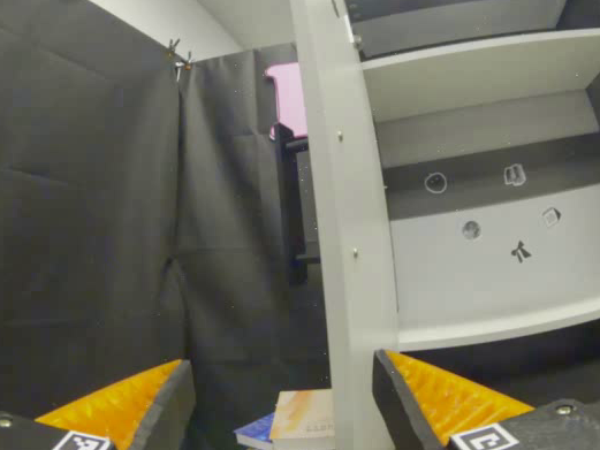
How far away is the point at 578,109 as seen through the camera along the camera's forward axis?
575 mm

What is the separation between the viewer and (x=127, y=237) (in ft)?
3.430

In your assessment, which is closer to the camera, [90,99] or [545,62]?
[545,62]

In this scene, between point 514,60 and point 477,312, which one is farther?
point 477,312

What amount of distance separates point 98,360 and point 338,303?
92.8 centimetres

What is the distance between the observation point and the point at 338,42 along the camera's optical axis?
407mm

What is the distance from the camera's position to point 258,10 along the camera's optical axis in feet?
8.083

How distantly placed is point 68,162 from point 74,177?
52 millimetres

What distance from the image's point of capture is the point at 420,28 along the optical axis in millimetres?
672

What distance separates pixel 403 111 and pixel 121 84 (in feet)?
3.227

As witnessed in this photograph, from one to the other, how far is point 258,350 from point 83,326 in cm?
54.3

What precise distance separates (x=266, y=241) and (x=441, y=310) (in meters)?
0.642

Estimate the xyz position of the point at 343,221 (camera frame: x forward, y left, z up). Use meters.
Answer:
(0.276, -0.033, 0.002)

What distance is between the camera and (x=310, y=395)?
89.3 centimetres

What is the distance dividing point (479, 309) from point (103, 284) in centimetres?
94.8

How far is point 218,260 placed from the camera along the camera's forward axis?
1.193 meters

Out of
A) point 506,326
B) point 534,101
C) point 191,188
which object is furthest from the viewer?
point 191,188

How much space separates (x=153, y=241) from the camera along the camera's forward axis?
1131mm

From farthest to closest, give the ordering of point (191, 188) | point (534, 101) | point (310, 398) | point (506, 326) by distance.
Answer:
point (191, 188) > point (310, 398) > point (534, 101) > point (506, 326)

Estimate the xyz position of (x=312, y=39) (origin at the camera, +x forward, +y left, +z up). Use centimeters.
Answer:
(28.5, -1.4, 18.3)

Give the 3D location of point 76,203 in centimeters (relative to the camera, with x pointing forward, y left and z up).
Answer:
(90.0, 62.5, 5.1)

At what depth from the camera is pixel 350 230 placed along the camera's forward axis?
29.3 centimetres

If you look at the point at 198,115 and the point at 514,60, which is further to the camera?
the point at 198,115
